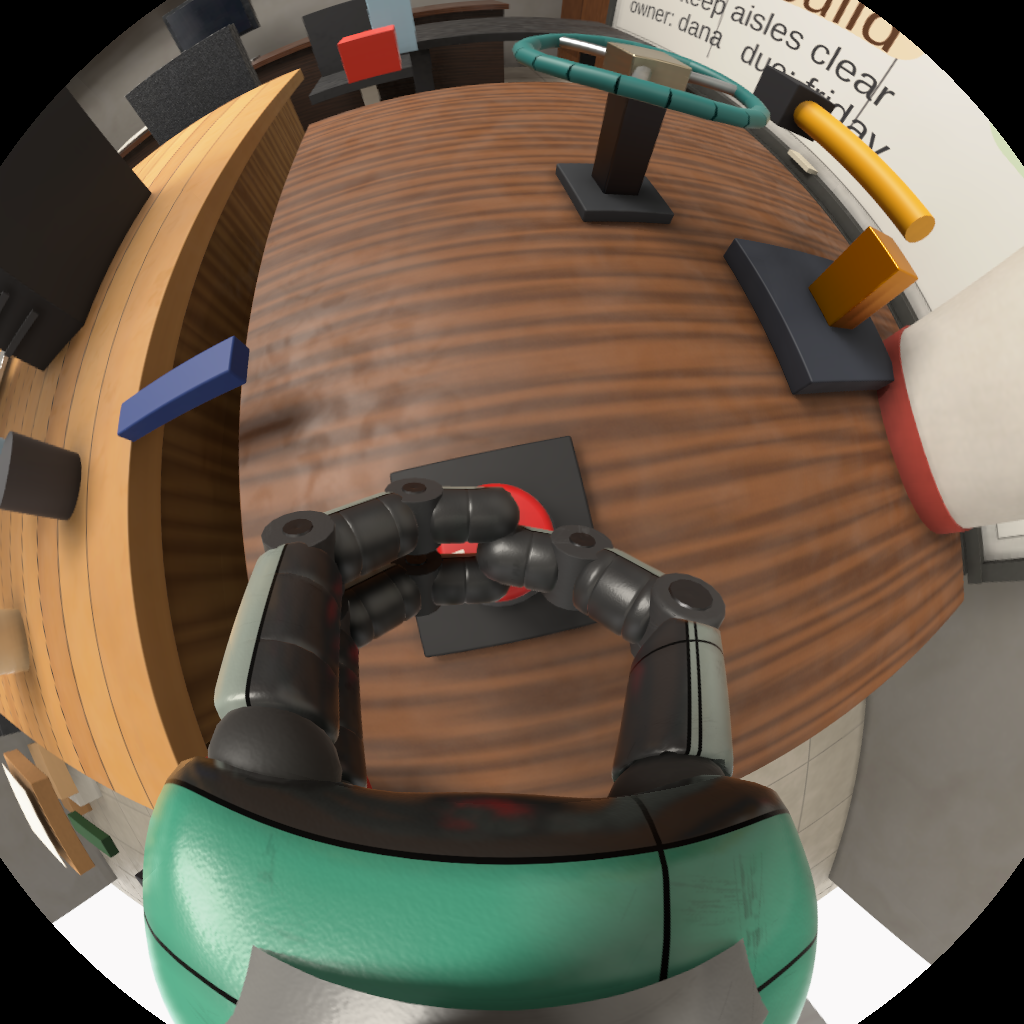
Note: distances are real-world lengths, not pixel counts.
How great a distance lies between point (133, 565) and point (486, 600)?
11.34 inches

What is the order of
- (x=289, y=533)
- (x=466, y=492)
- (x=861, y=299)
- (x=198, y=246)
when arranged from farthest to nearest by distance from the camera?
(x=198, y=246) > (x=861, y=299) > (x=466, y=492) > (x=289, y=533)

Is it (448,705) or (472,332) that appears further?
(472,332)

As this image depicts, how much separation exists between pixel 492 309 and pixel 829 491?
300 mm

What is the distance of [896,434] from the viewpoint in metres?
0.220

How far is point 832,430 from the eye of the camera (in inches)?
9.10

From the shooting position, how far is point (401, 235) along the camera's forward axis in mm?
250

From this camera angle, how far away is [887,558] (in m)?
0.217

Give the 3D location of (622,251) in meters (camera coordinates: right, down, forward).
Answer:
(0.092, -0.217, 0.249)

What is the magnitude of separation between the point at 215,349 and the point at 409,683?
0.244 m

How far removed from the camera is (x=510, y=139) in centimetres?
27.5

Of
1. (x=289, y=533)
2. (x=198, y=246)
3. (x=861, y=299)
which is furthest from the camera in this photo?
(x=198, y=246)

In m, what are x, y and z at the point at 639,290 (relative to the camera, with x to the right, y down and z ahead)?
(0.099, -0.172, 0.243)

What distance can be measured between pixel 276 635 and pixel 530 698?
191mm

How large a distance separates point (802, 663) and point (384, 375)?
373mm

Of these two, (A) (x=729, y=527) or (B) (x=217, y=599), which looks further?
(B) (x=217, y=599)

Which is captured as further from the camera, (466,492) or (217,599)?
(217,599)

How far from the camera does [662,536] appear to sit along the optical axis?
0.219 m

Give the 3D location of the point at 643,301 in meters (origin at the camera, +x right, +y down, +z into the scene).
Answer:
(0.101, -0.161, 0.241)

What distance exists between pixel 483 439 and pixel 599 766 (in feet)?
0.738

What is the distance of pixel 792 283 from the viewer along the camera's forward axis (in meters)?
0.220

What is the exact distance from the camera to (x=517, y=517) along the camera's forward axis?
103 millimetres

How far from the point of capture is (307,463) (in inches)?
8.78
